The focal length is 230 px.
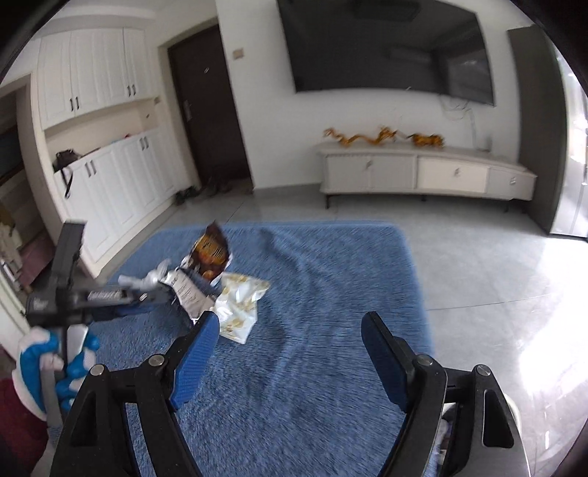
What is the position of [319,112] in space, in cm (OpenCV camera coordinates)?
(20.0, -100.2, 133.8)

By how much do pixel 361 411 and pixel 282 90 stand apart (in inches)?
68.35

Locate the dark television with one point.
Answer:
[385,48]

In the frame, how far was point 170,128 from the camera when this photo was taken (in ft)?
6.435

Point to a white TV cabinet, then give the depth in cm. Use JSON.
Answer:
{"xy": [423, 173], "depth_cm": 121.2}

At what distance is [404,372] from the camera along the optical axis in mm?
66

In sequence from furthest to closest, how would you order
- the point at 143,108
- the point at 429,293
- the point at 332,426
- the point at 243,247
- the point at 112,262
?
the point at 143,108 > the point at 112,262 > the point at 429,293 > the point at 243,247 > the point at 332,426

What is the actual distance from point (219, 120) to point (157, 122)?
0.746 metres

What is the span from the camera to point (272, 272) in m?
0.336

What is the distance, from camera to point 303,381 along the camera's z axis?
0.196m

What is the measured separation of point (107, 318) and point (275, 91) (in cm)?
167.2

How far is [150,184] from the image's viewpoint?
1941 mm

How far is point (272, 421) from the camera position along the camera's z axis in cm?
16.6

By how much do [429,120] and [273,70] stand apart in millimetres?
1169

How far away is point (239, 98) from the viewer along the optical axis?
1.391m

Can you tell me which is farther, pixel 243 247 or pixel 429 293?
pixel 429 293

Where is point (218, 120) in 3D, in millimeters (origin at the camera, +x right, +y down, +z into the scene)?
(-778, -1460, 2043)

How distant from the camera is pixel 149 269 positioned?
1.326 ft

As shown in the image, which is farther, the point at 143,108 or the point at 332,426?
the point at 143,108
